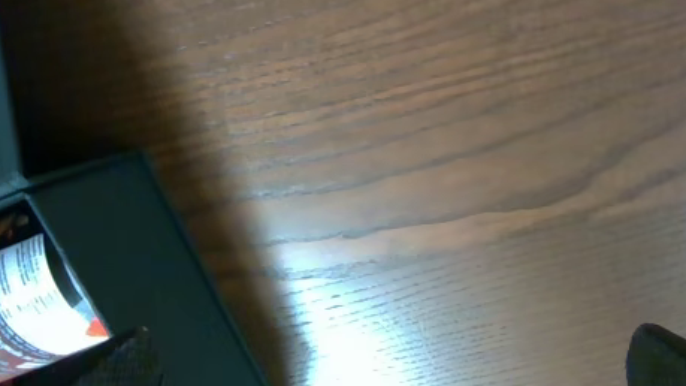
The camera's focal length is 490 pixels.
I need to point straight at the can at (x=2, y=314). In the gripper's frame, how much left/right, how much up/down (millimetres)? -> 142 mm to the left; 46 mm down
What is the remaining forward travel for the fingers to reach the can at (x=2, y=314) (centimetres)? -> 6.9 cm
